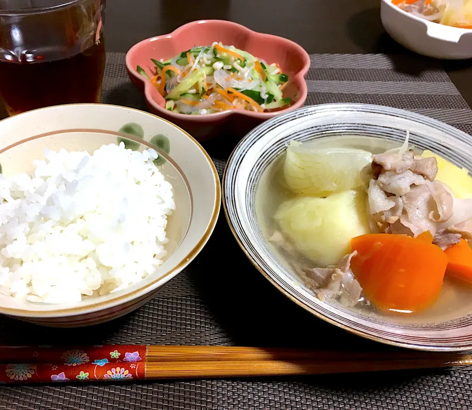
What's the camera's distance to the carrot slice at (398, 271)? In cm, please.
about 27.4 cm

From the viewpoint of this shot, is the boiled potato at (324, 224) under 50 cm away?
yes

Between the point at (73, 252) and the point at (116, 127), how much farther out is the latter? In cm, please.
about 4.3 cm

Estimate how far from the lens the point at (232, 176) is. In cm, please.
about 29.5 cm

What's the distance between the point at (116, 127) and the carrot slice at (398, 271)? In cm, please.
about 17.1 cm

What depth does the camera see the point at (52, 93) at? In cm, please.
about 32.0 cm

